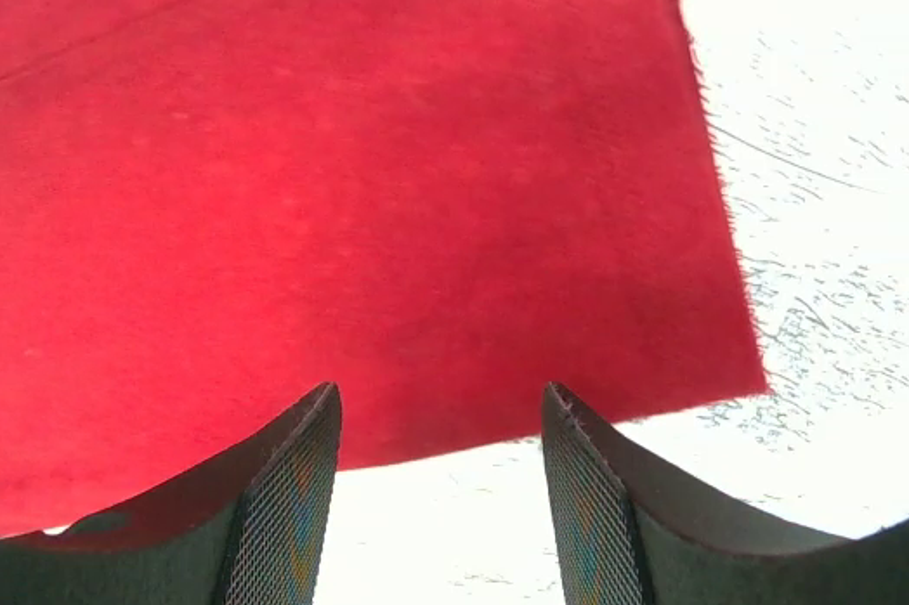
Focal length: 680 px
Q: Tell me whether the red cloth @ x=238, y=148 is left or right of the end effector.
A: Left
Q: In gripper-forward terms, how far away is the red cloth from the tips, in cm?
A: Around 6.1 centimeters
